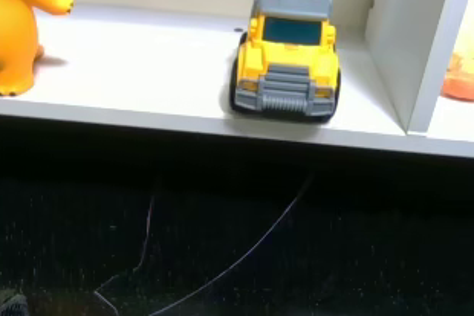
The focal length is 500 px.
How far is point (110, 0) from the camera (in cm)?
45.0
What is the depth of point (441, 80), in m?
0.281
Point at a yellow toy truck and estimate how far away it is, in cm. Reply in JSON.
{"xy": [286, 75], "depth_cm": 27.5}
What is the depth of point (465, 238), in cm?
36.9
